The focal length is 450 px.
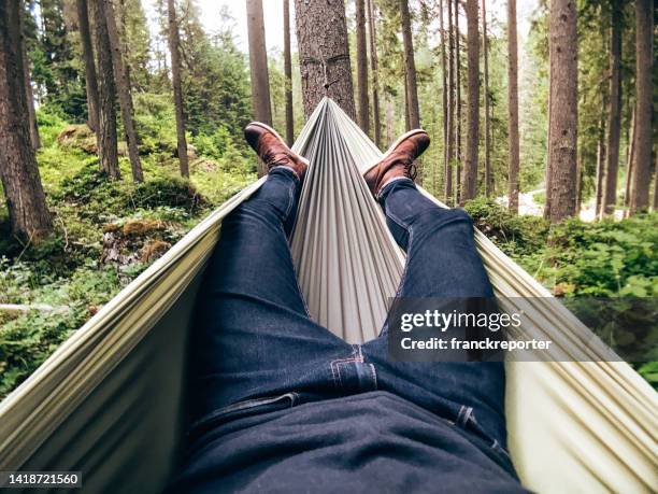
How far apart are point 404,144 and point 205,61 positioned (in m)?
14.3

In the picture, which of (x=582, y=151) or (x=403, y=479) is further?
(x=582, y=151)

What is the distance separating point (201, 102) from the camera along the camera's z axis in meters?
14.6

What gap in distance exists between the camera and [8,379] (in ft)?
6.45

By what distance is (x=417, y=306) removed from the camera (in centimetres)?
108

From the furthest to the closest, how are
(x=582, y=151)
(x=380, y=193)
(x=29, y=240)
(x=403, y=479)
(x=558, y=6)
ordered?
(x=582, y=151) → (x=29, y=240) → (x=558, y=6) → (x=380, y=193) → (x=403, y=479)

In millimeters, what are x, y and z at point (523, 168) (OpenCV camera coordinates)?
(8248, -3336, 19312)

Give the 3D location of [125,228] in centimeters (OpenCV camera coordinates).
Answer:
(-183, -16, 407)

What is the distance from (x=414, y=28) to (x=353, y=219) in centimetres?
807

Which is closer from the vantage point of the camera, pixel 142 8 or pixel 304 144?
pixel 304 144

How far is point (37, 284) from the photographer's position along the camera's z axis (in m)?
3.76

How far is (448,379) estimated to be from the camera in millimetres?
924

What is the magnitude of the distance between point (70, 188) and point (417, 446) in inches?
295

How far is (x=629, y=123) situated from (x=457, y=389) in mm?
10577

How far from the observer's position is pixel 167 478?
0.91m

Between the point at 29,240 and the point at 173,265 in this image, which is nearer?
the point at 173,265

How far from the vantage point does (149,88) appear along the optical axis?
570 inches

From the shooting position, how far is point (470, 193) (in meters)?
7.24

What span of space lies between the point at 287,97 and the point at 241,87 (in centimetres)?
688

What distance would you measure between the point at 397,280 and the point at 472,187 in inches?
244

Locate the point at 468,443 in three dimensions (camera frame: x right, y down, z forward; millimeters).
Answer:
(223, 315, 728)

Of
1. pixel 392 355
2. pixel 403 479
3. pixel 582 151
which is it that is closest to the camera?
pixel 403 479

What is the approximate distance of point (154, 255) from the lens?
3891 mm
